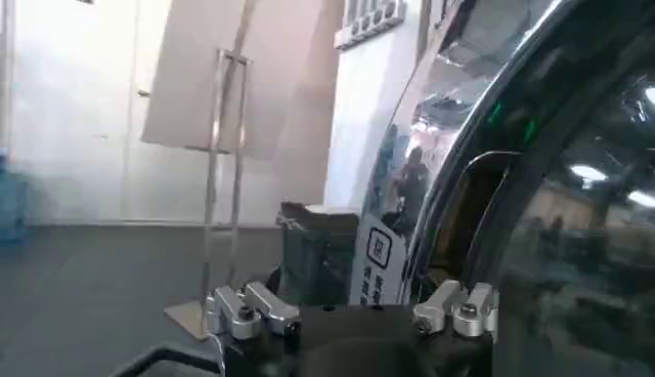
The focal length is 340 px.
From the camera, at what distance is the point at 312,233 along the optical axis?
1.483m

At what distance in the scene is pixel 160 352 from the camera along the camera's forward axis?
2.334 ft

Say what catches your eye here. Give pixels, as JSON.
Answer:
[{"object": "dark glass", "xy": [583, 236]}, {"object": "label", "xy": [376, 256]}, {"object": "ring", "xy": [450, 215]}]

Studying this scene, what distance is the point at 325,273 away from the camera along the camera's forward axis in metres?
1.548

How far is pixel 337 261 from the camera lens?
155.9cm
